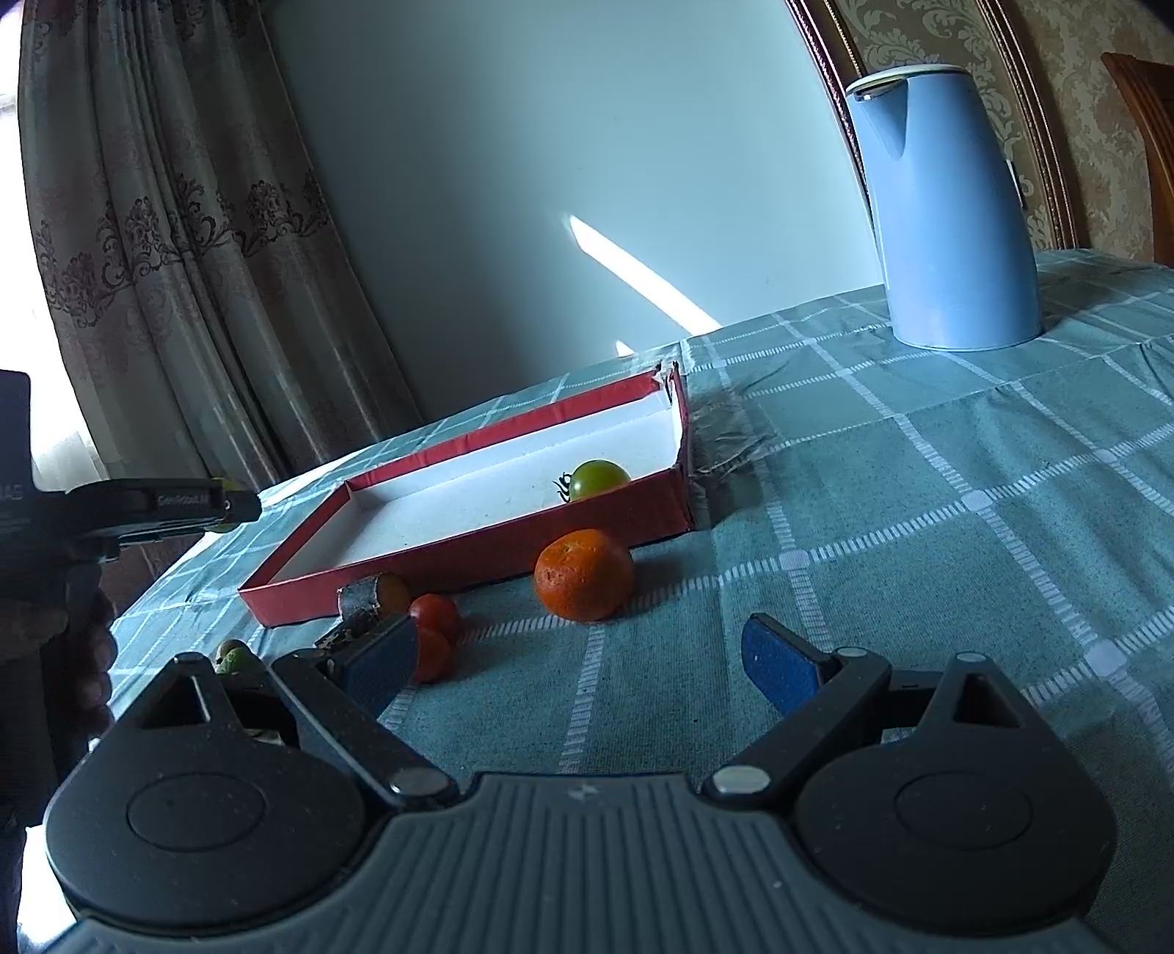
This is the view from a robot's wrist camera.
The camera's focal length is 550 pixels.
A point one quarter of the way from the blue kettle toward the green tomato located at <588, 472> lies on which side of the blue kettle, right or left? Left.
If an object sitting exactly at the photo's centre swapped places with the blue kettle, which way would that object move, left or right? Right.
